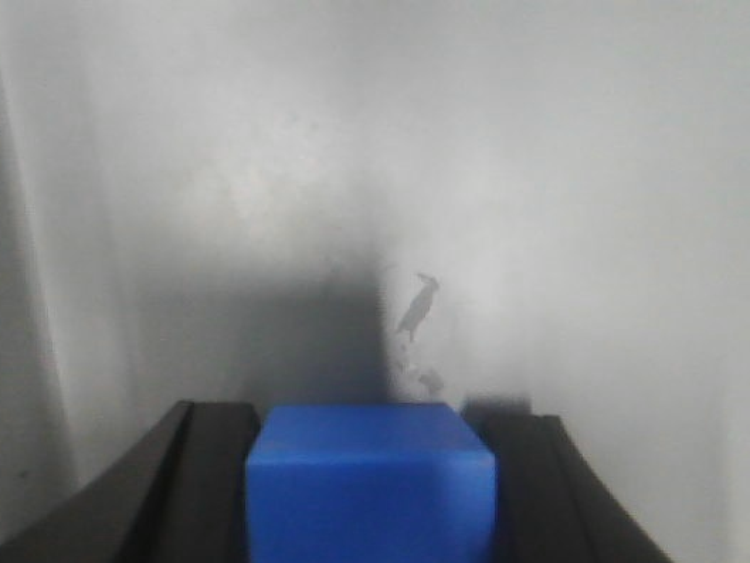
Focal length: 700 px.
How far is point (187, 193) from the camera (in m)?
0.128
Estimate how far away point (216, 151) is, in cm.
12.8
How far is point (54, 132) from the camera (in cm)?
12.5
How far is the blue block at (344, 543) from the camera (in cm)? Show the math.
Physical size ≈ 3.3 cm
Edge pixels: (250, 543), (489, 543)
Size in pixels = 489 - 250 = 239 px
Depth = focal length · physical size / size in pixels = 700 · 3.3 / 239 = 9.7 cm
